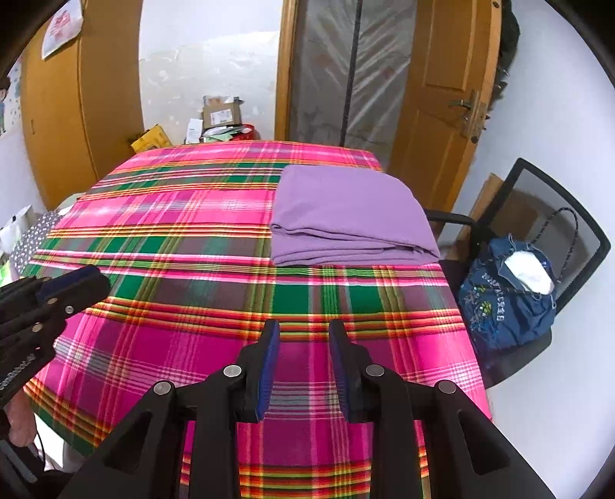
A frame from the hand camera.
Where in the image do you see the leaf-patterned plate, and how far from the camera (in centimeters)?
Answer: leaf-patterned plate not found
depth of the spot at pixel (414, 406)
Use centimeters.
Answer: 6.4
Locate the folded purple garment with one point.
Answer: (346, 214)
